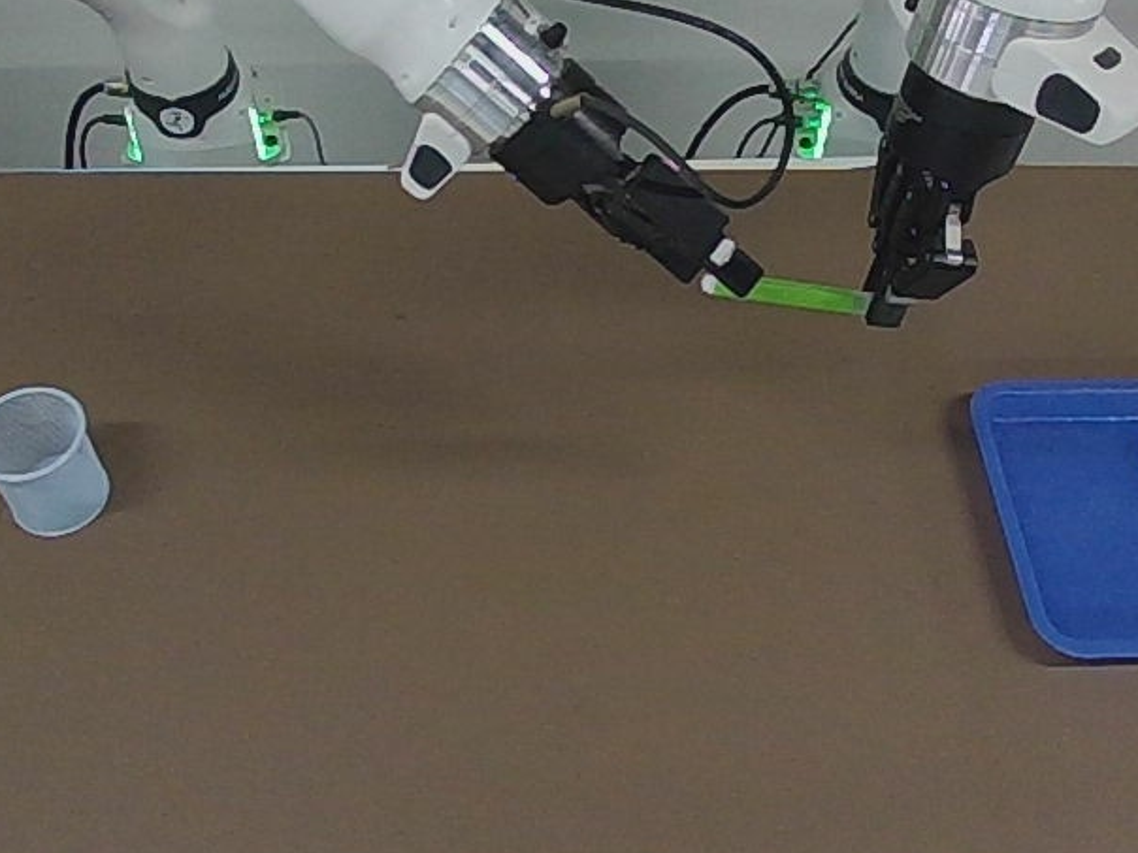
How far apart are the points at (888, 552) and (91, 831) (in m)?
0.665
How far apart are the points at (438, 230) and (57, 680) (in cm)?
55.5
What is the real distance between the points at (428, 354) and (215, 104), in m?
0.436
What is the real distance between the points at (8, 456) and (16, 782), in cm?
27.0
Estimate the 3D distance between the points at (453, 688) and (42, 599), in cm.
34.6
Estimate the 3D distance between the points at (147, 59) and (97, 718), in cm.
69.7
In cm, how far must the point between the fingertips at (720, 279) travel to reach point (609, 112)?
13.5
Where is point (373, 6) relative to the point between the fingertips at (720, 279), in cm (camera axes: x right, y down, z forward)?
-20.2, -13.4, -11.6
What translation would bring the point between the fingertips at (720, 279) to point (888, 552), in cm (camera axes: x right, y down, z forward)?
18.1, 20.8, 25.5
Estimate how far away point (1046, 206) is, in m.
1.222
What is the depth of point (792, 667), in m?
0.923
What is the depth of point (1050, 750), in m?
0.884
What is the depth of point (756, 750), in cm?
88.5
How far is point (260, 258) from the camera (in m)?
1.168
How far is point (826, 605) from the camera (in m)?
0.960
